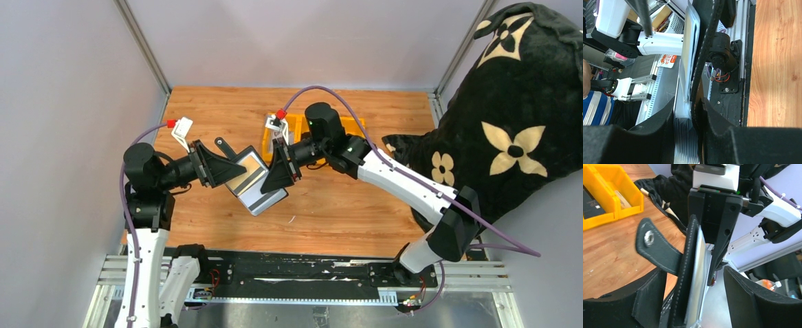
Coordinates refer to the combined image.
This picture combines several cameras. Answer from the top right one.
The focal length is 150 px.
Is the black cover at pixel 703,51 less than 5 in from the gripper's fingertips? Yes.
